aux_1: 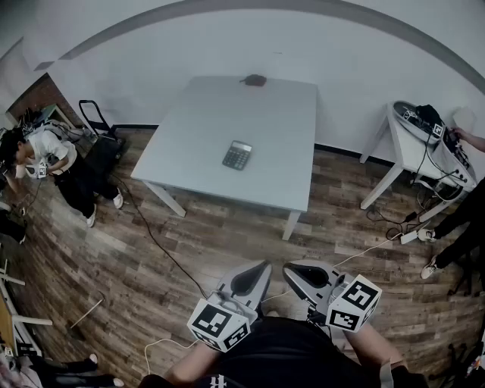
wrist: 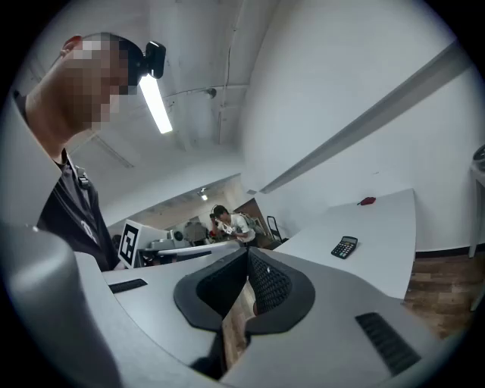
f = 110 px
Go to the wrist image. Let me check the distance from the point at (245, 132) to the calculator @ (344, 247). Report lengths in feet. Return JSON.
{"estimate_ft": 6.9}

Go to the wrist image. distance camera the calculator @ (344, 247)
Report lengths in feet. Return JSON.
{"estimate_ft": 1.6}

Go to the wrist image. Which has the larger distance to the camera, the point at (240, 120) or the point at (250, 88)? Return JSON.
{"estimate": "point at (240, 120)"}

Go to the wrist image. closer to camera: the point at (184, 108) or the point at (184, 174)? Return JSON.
{"estimate": "point at (184, 108)"}

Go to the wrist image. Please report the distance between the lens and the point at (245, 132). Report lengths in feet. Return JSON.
{"estimate_ft": 6.5}

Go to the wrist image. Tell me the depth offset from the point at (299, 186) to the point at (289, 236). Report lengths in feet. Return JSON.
{"estimate_ft": 2.0}

